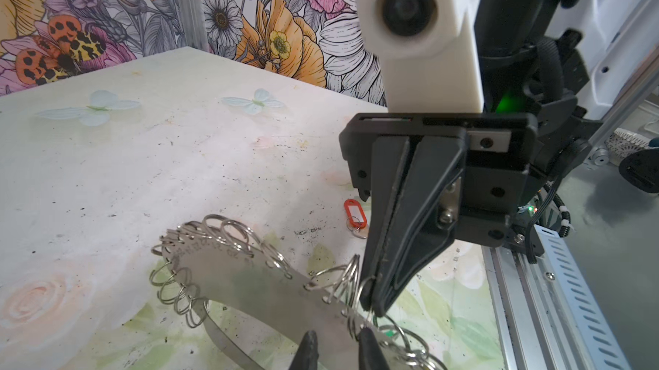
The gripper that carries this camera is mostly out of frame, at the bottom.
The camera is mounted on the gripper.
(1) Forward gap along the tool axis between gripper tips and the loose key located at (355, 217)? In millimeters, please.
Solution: 209
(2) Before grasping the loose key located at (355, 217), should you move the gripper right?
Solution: Yes
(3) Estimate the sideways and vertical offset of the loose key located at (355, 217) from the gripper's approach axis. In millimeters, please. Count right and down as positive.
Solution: 24, 66
